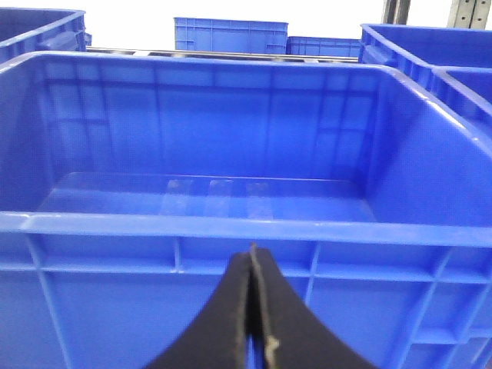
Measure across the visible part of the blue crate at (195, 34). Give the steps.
Actual size: about 31.7 cm
Opposite edges: (175, 33), (286, 38)
Size in pixels = sqrt((286 - 175)^2 + (38 - 33)^2) = 111 px
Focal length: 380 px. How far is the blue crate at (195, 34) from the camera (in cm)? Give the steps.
Distance = focal length * actual size / size in pixels = 380 * 31.7 / 111 = 108.5 cm
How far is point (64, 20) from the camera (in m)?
0.57
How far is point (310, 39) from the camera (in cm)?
126.7
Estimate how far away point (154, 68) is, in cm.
41.1
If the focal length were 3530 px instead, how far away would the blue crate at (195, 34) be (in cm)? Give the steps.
Distance = focal length * actual size / size in pixels = 3530 * 31.7 / 111 = 1008.1 cm
